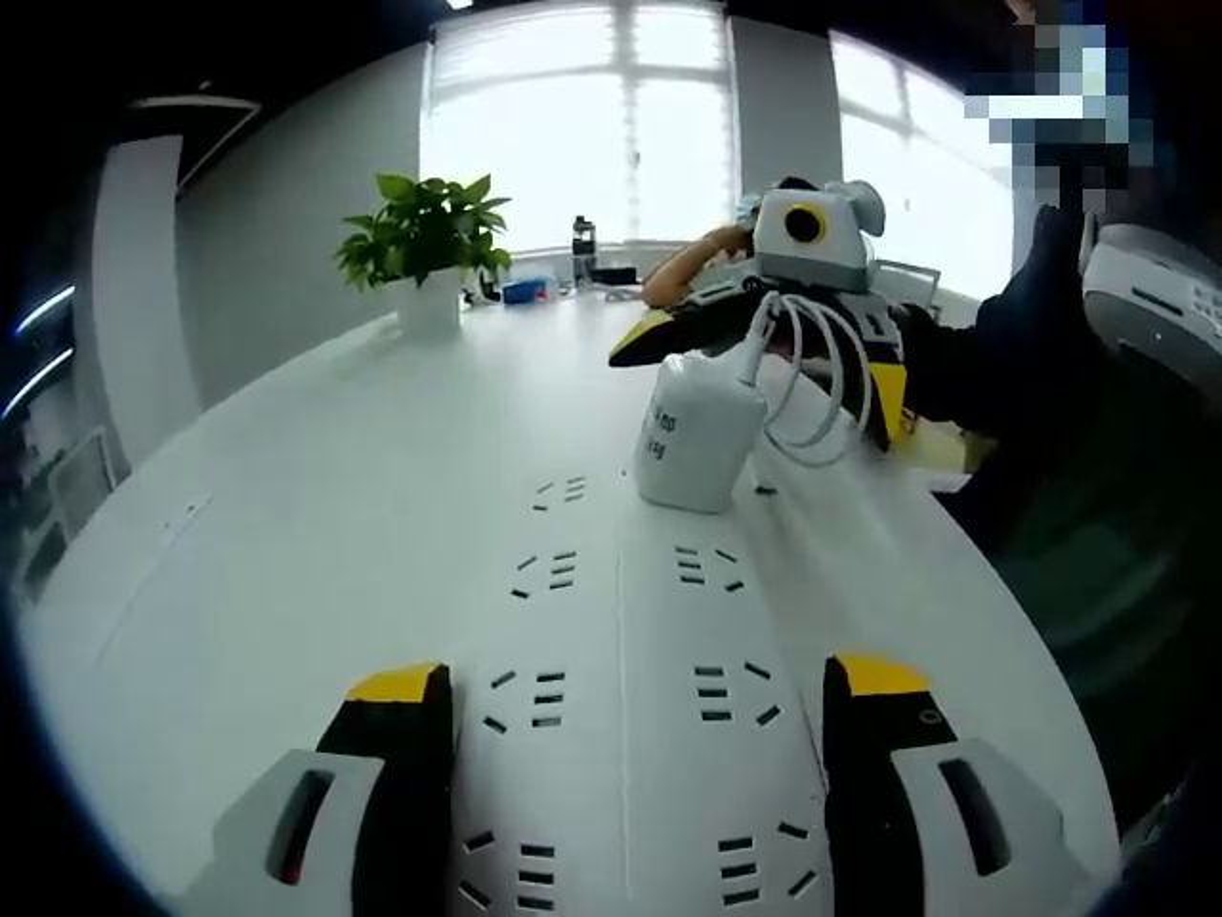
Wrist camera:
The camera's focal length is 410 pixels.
[request] Scrolling through this picture from its lower end, which of the potted plant @ (434, 224) or the white charger block @ (701, 425) do you come across first?
Options: the white charger block | the potted plant
[reply] the white charger block
[request] If you nudge a selection box from the potted plant @ (434, 224) to the white charger block @ (701, 425) on this image using arrow keys, do you press right or left?
Options: right | left
[reply] right
[request] Suppose a hand passes sideways just in front of the lens, blocking the white charger block @ (701, 425) later than the potted plant @ (434, 224). From which side, left or right, did it enter?
Options: left | right
[reply] left
